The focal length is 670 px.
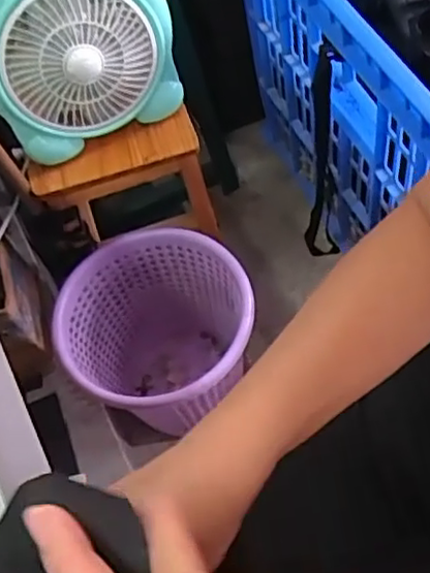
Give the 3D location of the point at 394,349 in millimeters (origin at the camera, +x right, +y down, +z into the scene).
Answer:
(103, 36, 376)

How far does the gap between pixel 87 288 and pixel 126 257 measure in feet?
0.251

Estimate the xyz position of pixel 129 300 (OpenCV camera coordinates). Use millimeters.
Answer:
(-135, 23, 1103)

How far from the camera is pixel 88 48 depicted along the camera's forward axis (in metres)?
0.789

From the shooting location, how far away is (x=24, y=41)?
773 mm

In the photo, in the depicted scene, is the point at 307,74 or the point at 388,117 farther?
the point at 307,74

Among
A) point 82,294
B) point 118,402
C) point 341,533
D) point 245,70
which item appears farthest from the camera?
point 245,70

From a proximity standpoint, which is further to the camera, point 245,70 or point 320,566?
point 245,70

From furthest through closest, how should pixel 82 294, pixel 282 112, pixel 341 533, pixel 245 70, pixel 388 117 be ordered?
pixel 245 70 > pixel 282 112 > pixel 82 294 > pixel 388 117 > pixel 341 533

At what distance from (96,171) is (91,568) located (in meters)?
0.718

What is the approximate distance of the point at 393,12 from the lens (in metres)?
0.989

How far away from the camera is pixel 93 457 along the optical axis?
97.0 centimetres

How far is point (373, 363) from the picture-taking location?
1.208 ft

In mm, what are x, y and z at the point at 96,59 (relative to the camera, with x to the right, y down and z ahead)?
(-136, -266, 804)

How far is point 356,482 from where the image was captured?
0.501 m

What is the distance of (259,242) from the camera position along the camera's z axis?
1.260m

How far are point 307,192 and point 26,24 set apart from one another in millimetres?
599

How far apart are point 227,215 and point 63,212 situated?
379 millimetres

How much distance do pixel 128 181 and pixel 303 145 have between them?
0.357 meters

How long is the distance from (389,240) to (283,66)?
2.330 feet

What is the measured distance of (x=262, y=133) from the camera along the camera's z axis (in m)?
1.437

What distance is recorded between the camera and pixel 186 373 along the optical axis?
1191 mm

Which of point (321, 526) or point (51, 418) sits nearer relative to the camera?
point (321, 526)
